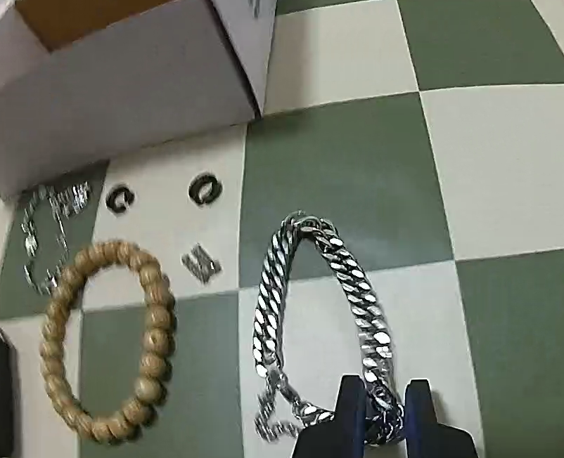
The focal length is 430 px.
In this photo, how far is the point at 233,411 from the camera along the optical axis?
0.428 feet

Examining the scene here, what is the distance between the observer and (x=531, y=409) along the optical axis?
0.103 meters

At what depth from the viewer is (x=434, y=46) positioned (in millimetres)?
179

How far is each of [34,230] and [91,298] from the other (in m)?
0.066

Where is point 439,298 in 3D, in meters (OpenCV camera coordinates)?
(0.049, 0.021, 0.127)

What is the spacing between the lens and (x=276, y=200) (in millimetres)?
161

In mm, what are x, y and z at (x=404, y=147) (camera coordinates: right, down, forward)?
(45, -31, 157)

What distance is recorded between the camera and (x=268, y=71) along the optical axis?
0.198 m

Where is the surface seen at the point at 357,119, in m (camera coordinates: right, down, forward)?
(0.029, -0.044, 0.169)

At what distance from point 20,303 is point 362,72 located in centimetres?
19.2

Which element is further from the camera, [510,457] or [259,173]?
[259,173]

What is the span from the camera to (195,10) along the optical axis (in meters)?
0.133

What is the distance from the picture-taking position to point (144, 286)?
0.155m

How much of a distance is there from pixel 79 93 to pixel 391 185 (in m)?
0.133

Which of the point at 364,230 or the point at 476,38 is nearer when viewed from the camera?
the point at 364,230

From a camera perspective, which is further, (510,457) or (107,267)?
(107,267)

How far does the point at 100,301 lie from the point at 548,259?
0.169 m

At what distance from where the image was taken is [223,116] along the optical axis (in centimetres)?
18.1

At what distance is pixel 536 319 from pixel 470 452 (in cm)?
5.9

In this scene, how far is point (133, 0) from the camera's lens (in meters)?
0.237

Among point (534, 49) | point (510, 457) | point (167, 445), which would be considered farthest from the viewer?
point (534, 49)

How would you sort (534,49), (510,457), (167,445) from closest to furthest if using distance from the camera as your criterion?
(510,457) < (167,445) < (534,49)

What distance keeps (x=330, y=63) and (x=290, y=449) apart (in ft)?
0.524
